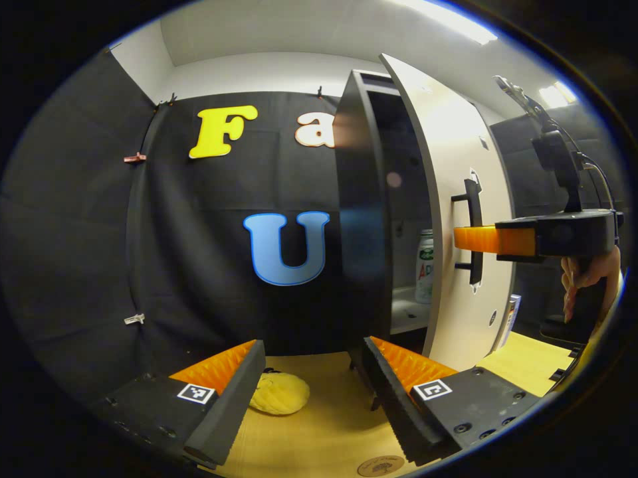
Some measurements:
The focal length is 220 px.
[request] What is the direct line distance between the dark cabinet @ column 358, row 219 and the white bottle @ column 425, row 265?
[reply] Looks like 21.3 centimetres.
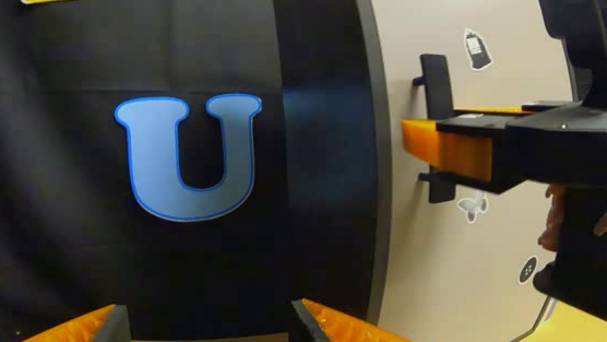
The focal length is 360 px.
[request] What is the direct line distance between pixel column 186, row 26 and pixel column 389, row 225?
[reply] Looks like 65.1 centimetres.
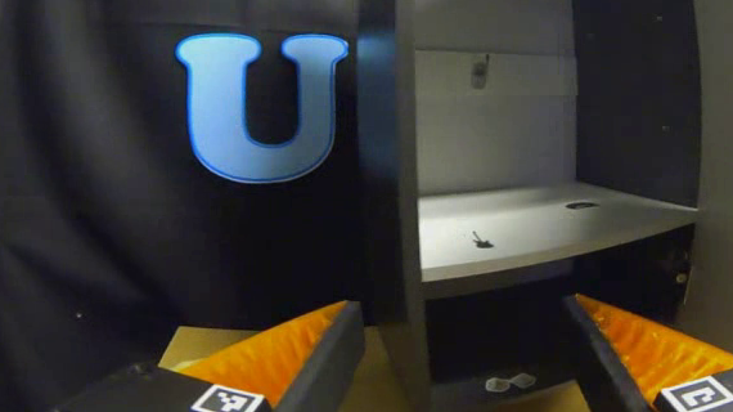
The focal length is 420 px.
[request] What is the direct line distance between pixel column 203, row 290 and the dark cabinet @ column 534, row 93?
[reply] Looks like 74.9 centimetres.
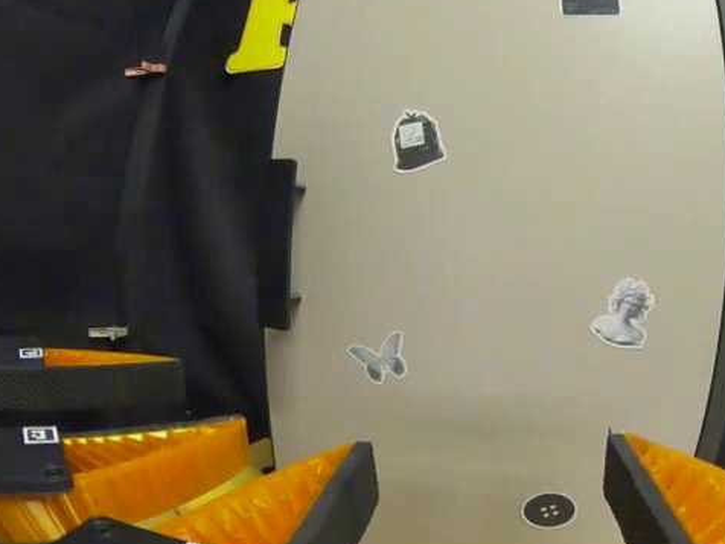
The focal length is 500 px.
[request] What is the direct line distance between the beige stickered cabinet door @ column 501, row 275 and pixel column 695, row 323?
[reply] Looks like 13.9 centimetres.
